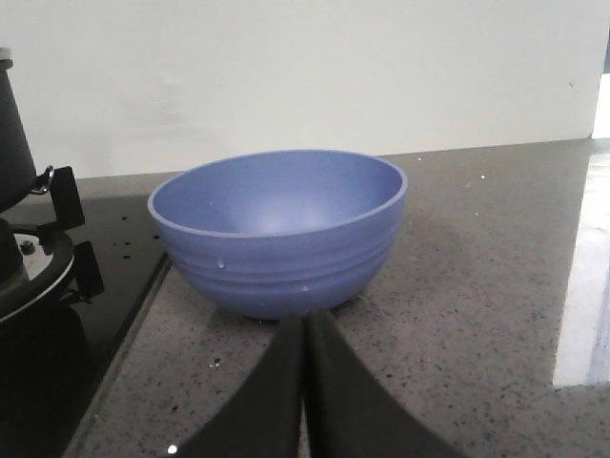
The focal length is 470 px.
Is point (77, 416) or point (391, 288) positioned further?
point (391, 288)

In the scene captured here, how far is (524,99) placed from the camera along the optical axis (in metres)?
0.60

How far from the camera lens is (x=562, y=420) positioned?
0.644 ft

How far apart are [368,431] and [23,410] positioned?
209mm

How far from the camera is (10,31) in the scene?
510mm

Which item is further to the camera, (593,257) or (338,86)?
(338,86)

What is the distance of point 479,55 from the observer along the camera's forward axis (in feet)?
1.88

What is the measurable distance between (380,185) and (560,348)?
0.14 m

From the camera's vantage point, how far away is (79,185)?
0.55 metres

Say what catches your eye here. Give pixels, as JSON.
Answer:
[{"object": "lighter blue bowl", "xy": [278, 230]}]

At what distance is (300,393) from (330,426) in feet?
0.05

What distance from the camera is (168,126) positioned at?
56.5 cm

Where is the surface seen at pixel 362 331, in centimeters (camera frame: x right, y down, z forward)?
(3.0, 6.2, 25.8)

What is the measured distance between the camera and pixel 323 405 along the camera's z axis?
7.5 cm

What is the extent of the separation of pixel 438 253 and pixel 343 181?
0.09 meters

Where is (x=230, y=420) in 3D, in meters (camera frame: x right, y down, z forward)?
(-0.012, 0.030, 0.070)

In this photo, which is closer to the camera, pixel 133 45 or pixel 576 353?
pixel 576 353

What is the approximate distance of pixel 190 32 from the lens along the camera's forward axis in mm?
530
